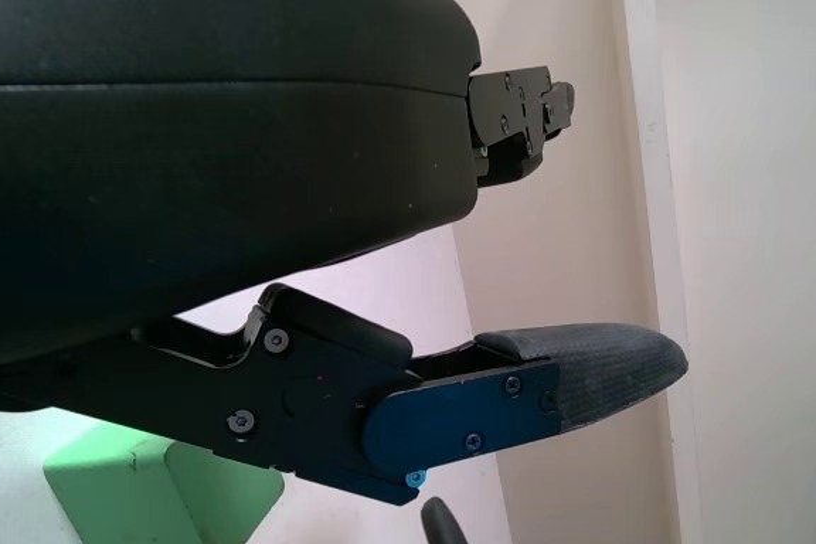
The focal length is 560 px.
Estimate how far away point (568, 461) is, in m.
0.695
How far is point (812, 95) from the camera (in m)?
0.569
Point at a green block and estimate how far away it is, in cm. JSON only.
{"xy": [152, 503], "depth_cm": 16.3}
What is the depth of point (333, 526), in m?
0.333
